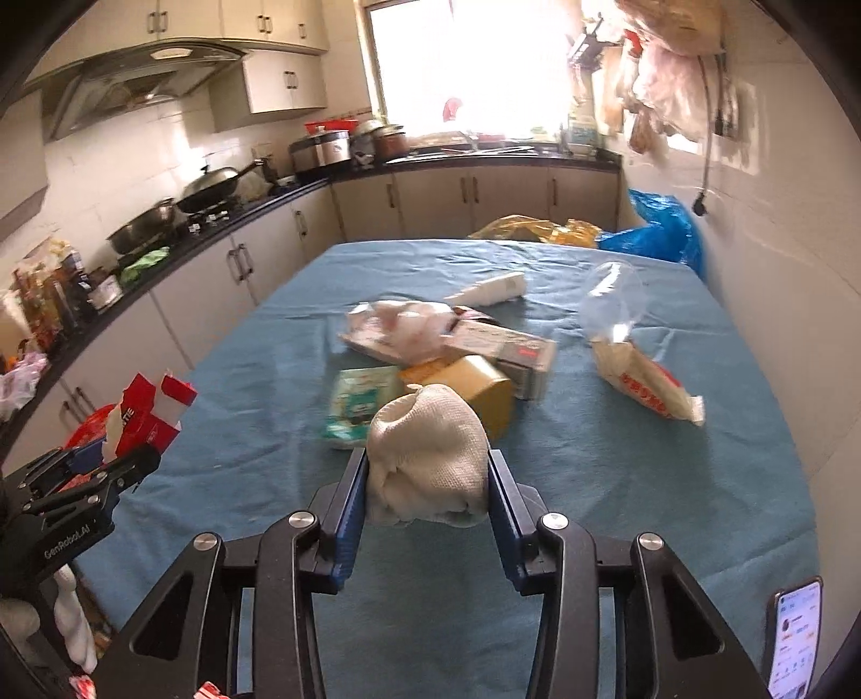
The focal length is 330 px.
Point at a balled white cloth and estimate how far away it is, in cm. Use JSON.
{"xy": [424, 446], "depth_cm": 10.8}
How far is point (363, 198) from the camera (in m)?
1.518
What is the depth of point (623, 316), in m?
0.251
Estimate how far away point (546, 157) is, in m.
1.161
